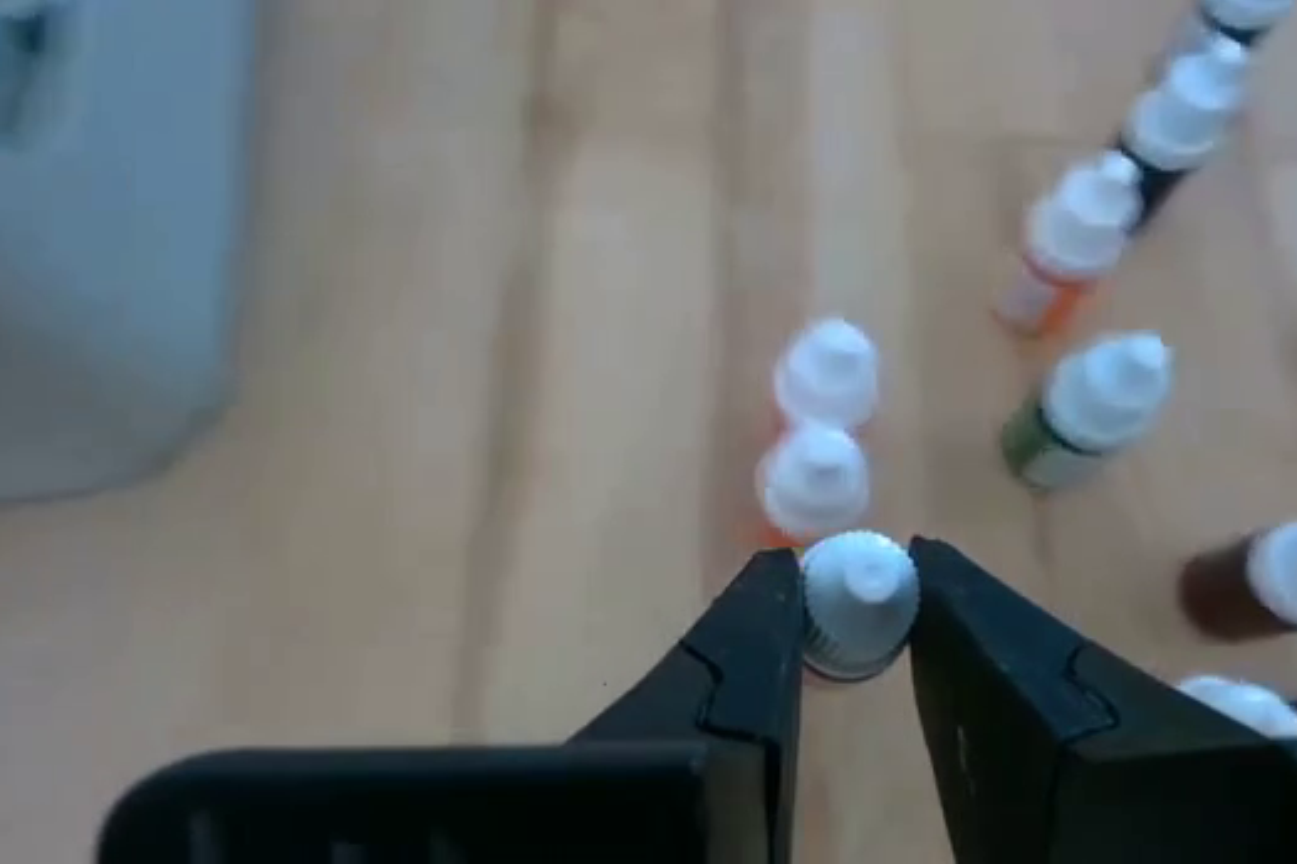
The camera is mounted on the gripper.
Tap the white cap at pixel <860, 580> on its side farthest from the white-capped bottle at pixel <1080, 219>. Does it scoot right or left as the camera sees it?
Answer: Right
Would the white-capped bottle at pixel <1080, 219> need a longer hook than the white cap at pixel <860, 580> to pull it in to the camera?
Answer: Yes
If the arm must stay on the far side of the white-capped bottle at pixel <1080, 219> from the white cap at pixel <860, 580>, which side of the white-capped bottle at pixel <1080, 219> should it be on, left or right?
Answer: Right
